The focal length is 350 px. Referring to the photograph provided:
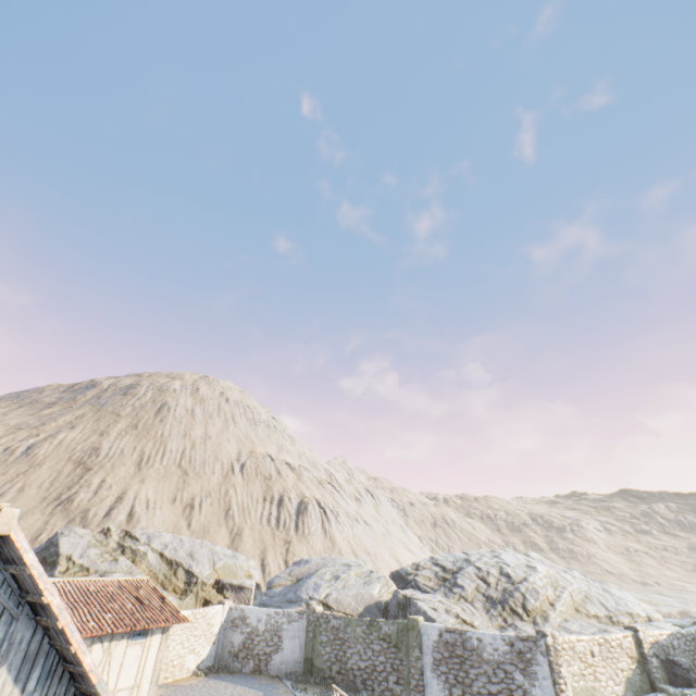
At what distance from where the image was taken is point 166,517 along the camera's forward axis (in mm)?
44719

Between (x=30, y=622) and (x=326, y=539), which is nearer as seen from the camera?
(x=30, y=622)

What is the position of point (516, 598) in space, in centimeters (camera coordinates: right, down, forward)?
(1070, 1596, 2216)

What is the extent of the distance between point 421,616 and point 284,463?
51710mm

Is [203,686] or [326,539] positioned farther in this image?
[326,539]

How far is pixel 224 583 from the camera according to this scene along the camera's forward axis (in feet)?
77.0

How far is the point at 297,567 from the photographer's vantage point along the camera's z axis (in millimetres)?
27922

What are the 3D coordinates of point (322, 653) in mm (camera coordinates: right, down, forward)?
(-1400, 16709, 19062)

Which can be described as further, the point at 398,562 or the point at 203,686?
the point at 398,562

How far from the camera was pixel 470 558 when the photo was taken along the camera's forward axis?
2841cm

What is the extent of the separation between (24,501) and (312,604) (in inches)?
1630

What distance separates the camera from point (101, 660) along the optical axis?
13.4 meters

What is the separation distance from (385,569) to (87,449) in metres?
47.6

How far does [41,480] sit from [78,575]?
33793 mm

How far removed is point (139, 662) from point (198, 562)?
1091 centimetres

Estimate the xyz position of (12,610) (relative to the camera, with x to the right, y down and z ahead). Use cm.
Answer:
(-511, 400, 530)

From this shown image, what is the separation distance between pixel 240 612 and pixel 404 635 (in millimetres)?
10409

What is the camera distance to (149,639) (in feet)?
49.0

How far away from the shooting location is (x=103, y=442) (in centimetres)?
5500

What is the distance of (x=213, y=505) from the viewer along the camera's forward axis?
49625 millimetres

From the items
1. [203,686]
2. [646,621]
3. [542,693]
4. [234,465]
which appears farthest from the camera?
[234,465]

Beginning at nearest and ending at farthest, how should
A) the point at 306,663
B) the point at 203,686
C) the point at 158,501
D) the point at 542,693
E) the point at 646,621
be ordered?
the point at 542,693, the point at 203,686, the point at 306,663, the point at 646,621, the point at 158,501

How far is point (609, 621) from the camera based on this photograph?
22.1 m
